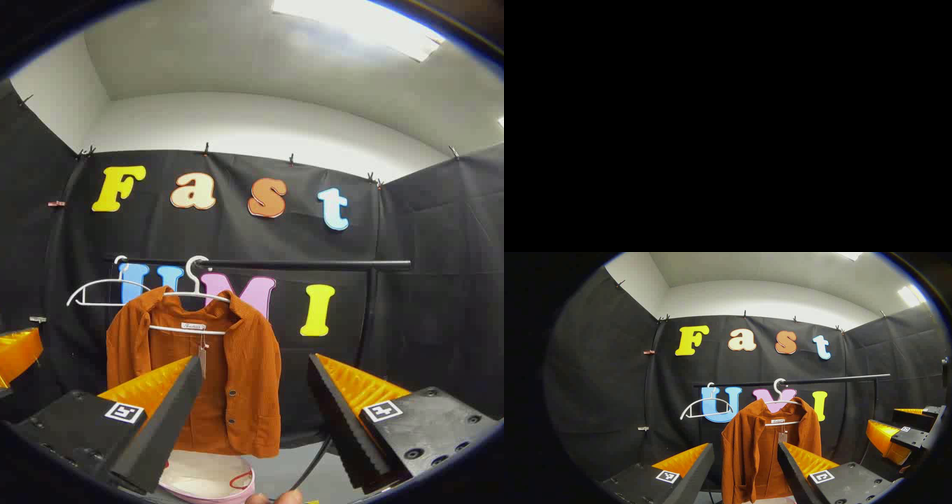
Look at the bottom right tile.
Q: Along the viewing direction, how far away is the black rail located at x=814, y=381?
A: 394 millimeters.
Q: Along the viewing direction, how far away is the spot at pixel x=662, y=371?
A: 1086 millimeters.
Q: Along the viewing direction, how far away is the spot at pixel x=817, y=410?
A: 927 millimeters.
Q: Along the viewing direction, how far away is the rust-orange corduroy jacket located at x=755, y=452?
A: 375 millimeters.
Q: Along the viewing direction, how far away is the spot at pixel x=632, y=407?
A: 850 millimeters.
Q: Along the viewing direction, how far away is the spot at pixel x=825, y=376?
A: 968 millimeters.
